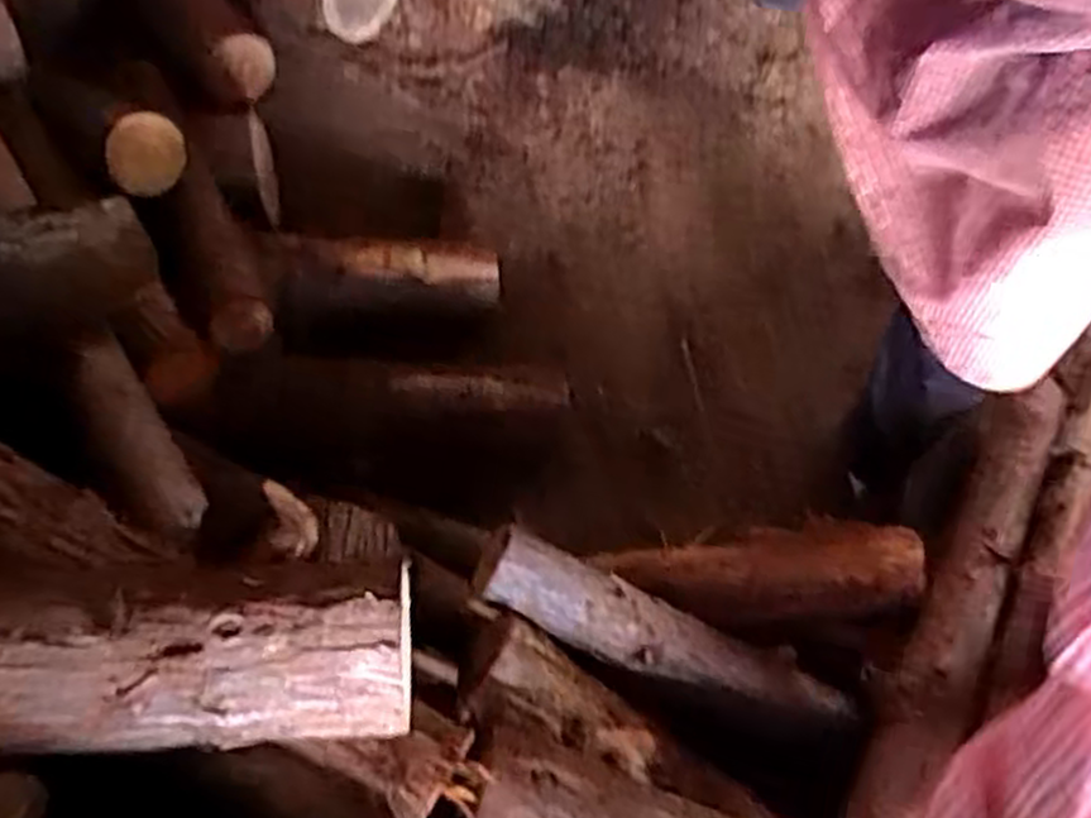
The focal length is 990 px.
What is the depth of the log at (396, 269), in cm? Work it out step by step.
Opposite edges: (268, 259), (499, 276)
Actual size ~ 28.1 cm
Apparent size = sqrt((499 - 268)**2 + (276 - 259)**2) = 232 px
Depth = focal length * actual size / apparent size = 990 * 28.1 / 232 = 119.9 cm
